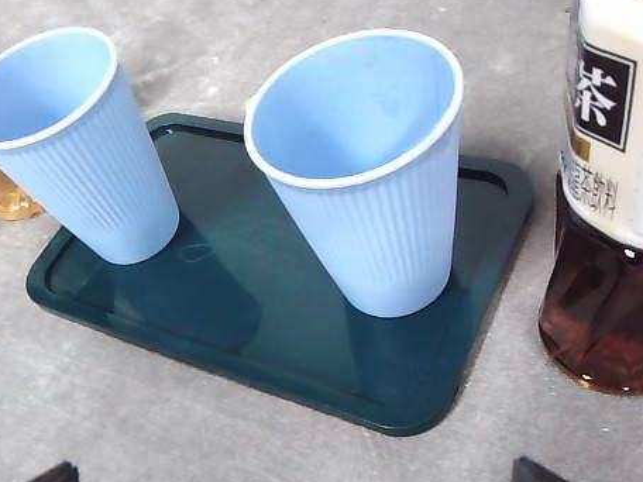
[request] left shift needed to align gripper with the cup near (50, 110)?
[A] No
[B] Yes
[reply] B
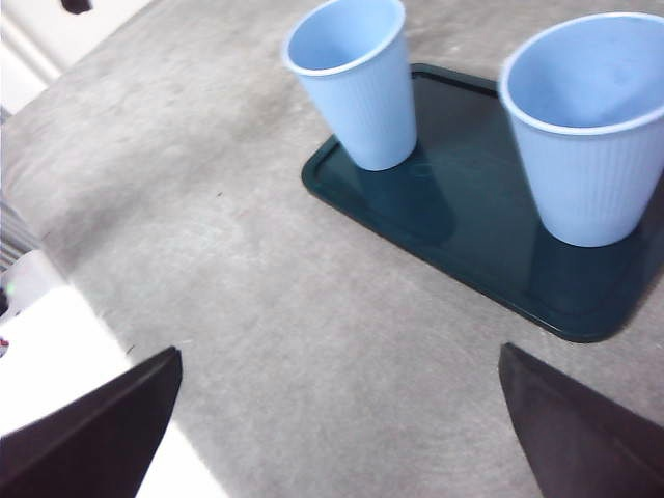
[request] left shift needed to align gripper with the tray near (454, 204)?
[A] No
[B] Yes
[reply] A
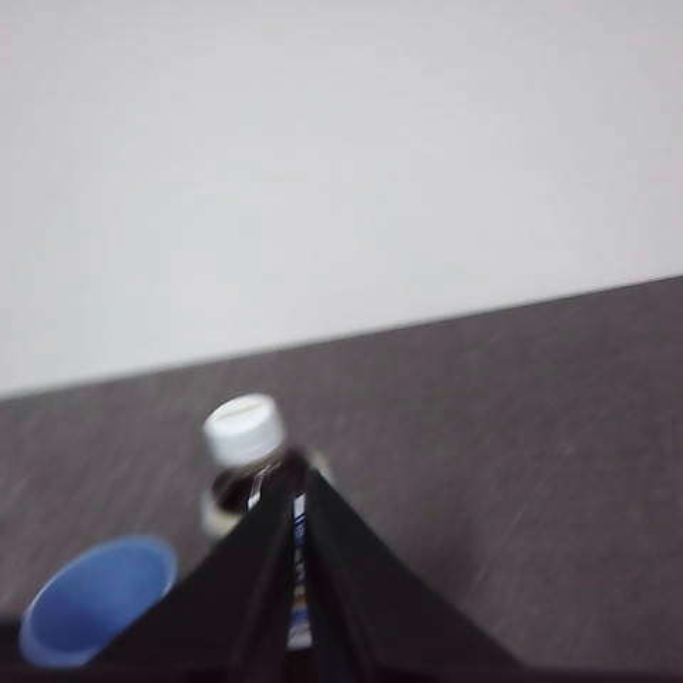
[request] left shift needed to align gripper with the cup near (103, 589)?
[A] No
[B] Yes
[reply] B
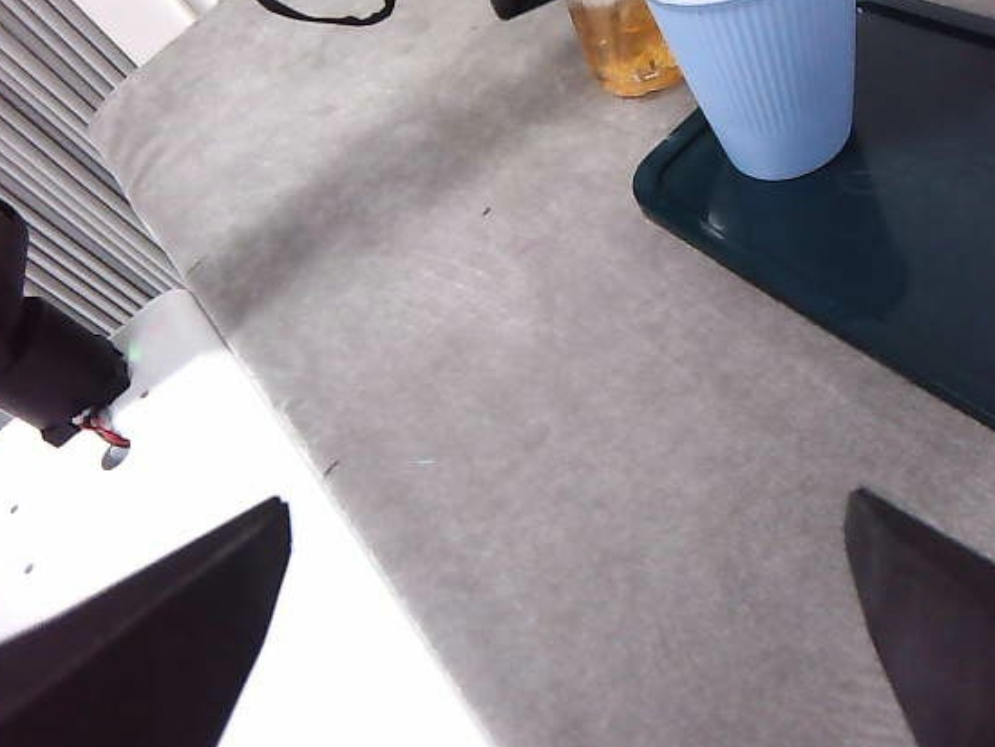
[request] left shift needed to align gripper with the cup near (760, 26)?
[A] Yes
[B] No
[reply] B
